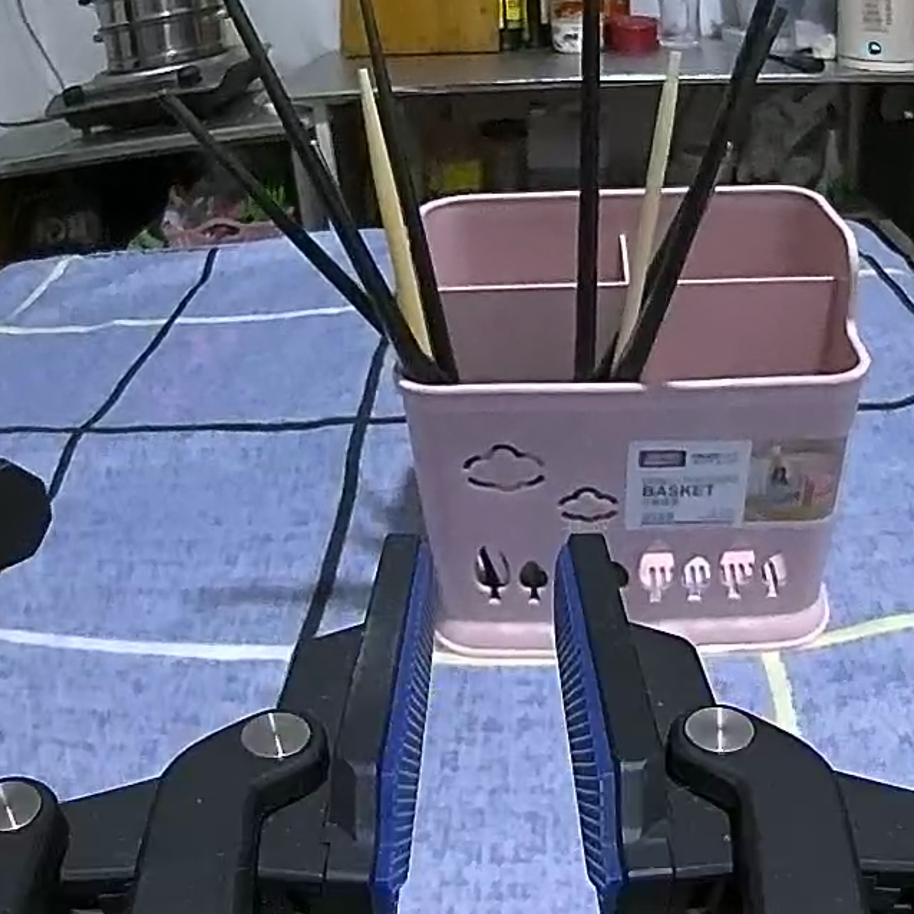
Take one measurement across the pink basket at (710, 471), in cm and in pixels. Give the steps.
Physical size ≈ 13.7 cm
Edge pixels: (408, 428), (854, 414)
Apparent size = √((854 - 408)² + (428 - 414)²) = 446 px
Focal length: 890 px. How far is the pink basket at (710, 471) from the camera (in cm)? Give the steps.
Distance = focal length · physical size / apparent size = 890 · 13.7 / 446 = 27.3 cm
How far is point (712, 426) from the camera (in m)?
0.256
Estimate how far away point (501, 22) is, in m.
1.601
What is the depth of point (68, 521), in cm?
38.8
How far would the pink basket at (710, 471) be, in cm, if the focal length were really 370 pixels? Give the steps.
Distance = focal length · physical size / apparent size = 370 · 13.7 / 446 = 11.4 cm
